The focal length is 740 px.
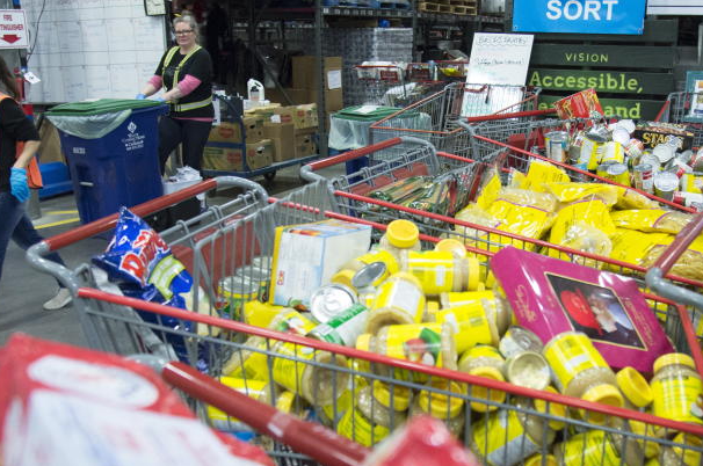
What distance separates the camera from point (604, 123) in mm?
4893

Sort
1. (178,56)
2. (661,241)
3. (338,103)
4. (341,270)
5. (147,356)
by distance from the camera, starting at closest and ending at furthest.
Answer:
(147,356) → (341,270) → (661,241) → (178,56) → (338,103)

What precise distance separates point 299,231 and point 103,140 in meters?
3.46

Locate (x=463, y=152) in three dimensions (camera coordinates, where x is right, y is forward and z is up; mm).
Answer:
(717, 4719, 514)

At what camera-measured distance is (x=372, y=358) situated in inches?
65.6

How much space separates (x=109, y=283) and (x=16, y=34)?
4.98 m

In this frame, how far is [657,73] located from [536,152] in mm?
2023

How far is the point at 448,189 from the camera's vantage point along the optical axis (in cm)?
357

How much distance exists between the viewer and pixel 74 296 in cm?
194

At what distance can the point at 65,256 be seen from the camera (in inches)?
232

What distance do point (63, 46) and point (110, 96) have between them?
0.74 meters

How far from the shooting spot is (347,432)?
1990 millimetres

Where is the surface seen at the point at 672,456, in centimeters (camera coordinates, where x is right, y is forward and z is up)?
(79, 173, -55)

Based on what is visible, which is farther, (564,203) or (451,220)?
(564,203)

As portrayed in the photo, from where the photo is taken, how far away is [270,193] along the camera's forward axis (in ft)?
27.2

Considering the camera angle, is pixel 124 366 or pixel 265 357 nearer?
pixel 124 366

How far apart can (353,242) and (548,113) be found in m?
3.48

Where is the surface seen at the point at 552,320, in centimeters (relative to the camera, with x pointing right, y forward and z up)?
(59, 212, -26)

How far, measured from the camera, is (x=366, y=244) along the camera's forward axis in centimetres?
274

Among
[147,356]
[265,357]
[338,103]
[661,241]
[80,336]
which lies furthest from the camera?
[338,103]

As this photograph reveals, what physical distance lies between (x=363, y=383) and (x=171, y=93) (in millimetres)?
4944

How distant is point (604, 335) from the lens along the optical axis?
2.14m

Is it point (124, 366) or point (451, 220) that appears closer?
point (124, 366)
